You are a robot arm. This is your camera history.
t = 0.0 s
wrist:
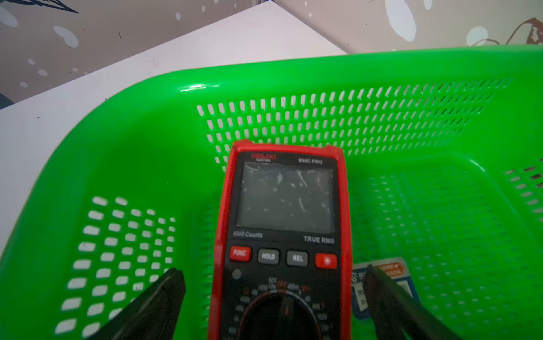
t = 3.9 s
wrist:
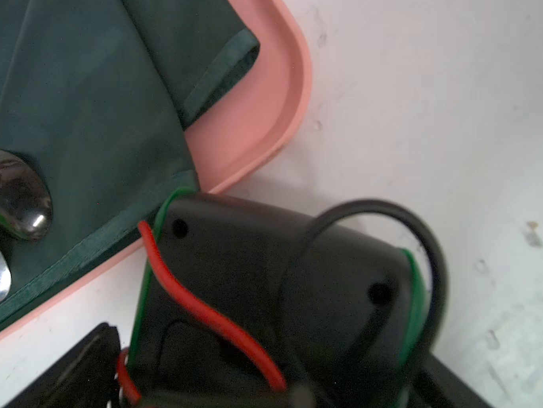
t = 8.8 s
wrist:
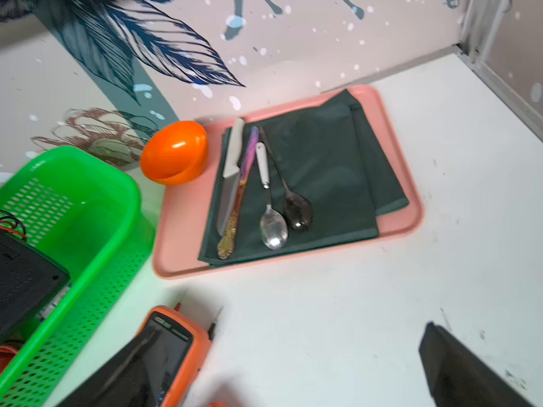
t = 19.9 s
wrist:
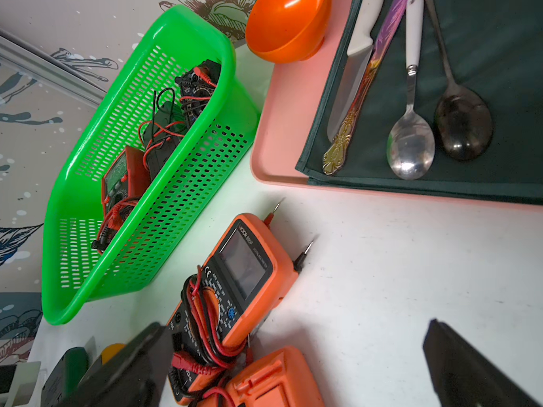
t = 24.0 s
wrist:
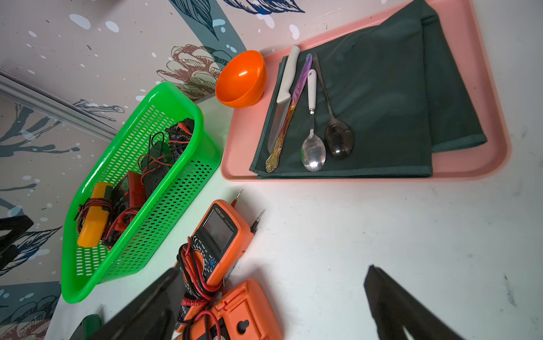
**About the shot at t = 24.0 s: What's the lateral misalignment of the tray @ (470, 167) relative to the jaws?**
20.8 centimeters right

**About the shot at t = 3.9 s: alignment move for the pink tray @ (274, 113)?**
1.1 centimeters right, 6.3 centimeters up

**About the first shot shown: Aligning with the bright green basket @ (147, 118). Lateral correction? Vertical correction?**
8.0 centimeters left, 6.0 centimeters up

